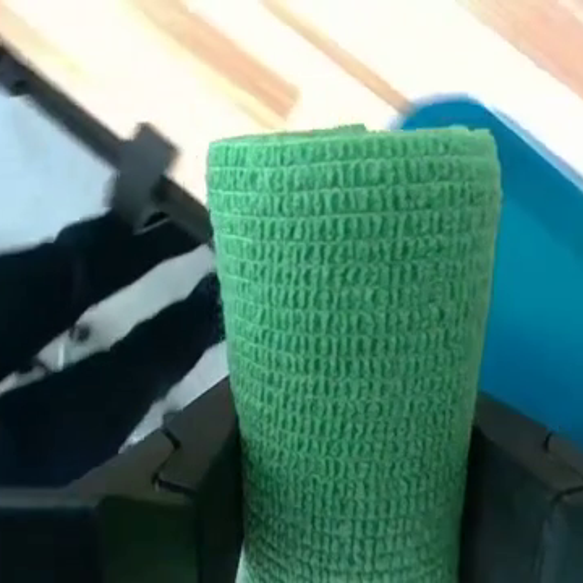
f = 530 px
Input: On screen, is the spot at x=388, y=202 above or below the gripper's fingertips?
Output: Above
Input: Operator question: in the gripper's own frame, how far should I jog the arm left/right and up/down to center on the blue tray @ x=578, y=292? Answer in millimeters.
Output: 112 millimeters to the right, 21 millimeters down
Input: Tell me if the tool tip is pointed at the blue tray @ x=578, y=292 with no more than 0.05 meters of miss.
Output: No
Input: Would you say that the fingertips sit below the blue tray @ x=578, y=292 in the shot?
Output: Yes
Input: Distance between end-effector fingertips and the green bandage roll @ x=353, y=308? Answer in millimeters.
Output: 46 millimeters
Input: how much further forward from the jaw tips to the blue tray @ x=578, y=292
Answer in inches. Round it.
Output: 4 inches
